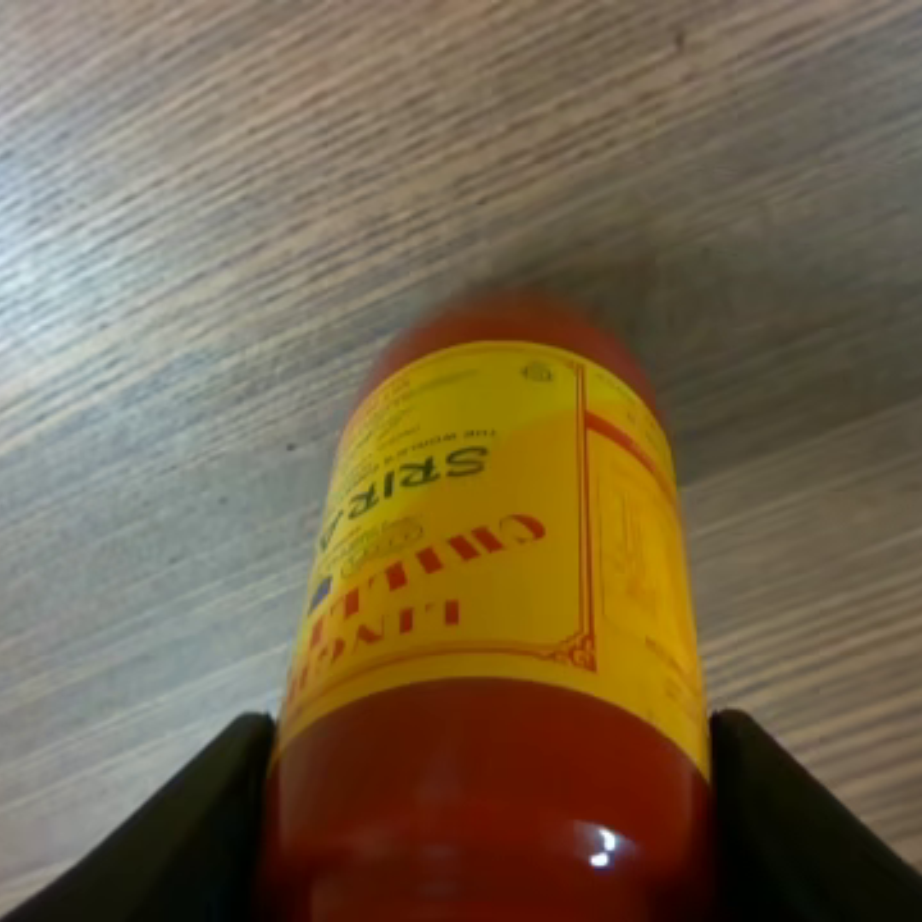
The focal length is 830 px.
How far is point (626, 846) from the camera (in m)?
0.074
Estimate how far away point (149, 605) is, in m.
0.226
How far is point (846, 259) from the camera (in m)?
0.188
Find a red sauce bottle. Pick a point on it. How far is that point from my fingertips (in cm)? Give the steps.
Where the fingertips would meet: at (486, 757), depth ≈ 9.5 cm
Red sauce bottle: at (487, 790), depth ≈ 7.3 cm
Ahead = object depth − fingertip depth = 7.3 − 9.5 = -2.2 cm
Right of the fingertips ≈ 0.0 cm
Down from the fingertips ≈ -0.5 cm
Total distance = √(ahead² + right² + down²) = √((-2.2)² + 0.0² + (-0.5)²) = 2.3 cm
